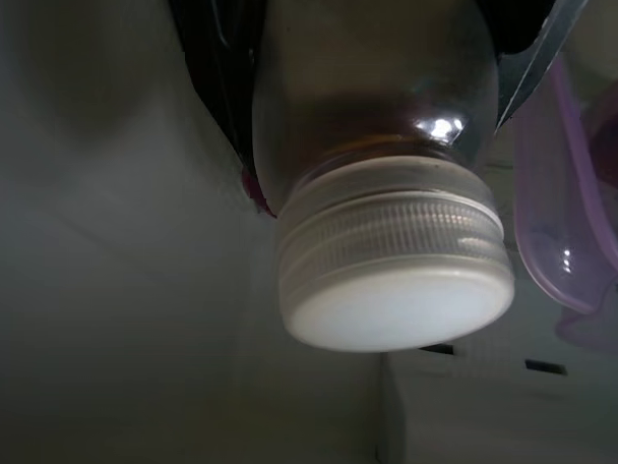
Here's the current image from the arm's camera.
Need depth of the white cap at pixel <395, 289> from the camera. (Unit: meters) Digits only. 0.060
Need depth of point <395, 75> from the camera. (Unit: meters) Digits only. 0.062
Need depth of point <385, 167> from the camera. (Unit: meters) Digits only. 0.060
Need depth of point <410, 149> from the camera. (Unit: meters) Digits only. 0.063
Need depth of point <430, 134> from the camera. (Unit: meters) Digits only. 0.064
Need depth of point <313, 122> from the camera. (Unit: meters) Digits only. 0.065
